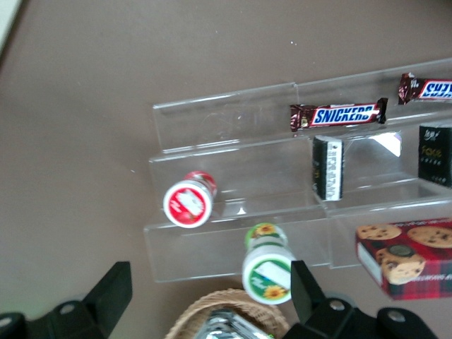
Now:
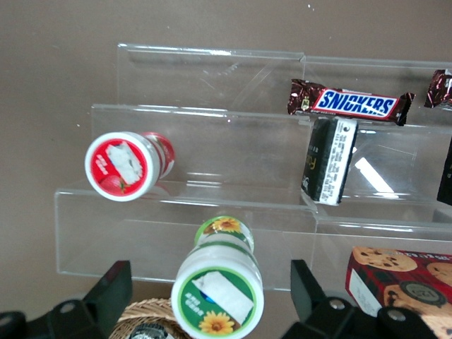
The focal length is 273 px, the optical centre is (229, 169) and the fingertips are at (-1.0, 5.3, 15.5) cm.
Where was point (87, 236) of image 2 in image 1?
[172, 254]
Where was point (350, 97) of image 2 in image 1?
[338, 111]
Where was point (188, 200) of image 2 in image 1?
[234, 216]
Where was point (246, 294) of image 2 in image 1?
[288, 271]
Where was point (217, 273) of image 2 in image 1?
[268, 262]
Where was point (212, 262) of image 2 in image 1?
[264, 256]
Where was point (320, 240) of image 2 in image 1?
[335, 225]
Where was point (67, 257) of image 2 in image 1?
[160, 271]
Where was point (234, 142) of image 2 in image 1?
[256, 165]
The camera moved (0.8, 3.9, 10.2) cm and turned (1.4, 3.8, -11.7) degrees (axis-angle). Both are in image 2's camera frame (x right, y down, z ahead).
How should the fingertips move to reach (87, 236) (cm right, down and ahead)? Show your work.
Same point in image 1: (172, 254)
Lens distortion: small
With the camera's turn undone = (172, 254) rotated by (-1.4, -3.8, 11.7) degrees = (135, 247)
Shift in x = 135 - 87 = 48 px
Pixels from centre = 135 - 229 = -94 px
Depth = (focal length · move right - pixels from centre · move ahead) / shift = (273 · 0.8 - (-94) · 10.2) / 48 = (218.4 - (-958.8)) / 48 = 1177.2 / 48 = 24.5 cm
Right of the camera = (x - centre x) · depth / focal length = (87 - 229) · 24.5 / 273 = -12.7 cm
Down from the camera = (y - centre y) · depth / focal length = (236 - 169) · 24.5 / 273 = 6.0 cm
Offset = (right, down, depth) - fingertips = (-12.7, 6.0, 24.5) - (-1.0, 5.3, 15.5) = (-11.7, 0.7, 9.0) cm
If I closed now, would that point be between the fingertips? no
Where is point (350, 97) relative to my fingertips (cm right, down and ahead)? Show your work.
Same point in image 1: (338, 111)
Lens distortion: small
With the camera's turn undone = (338, 111) rotated by (-1.4, -3.8, 11.7) degrees = (326, 140)
Shift in y = 140 - 97 = 43 px
Pixels from centre = 140 - 169 = -29 px
Depth = (focal length · move down - pixels from centre · move ahead) / shift = (273 · 3.9 - (-29) · 10.2) / 43 = (1064.7 - (-295.8)) / 43 = 1360.5 / 43 = 31.6 cm
Right of the camera ≈ 14.2 cm
Down from the camera ≈ -8.4 cm
Offset = (right, down, depth) - fingertips = (14.2, -8.4, 31.6) - (-1.0, 5.3, 15.5) = (15.2, -13.7, 16.1) cm
If I closed now, would that point be between the fingertips? no
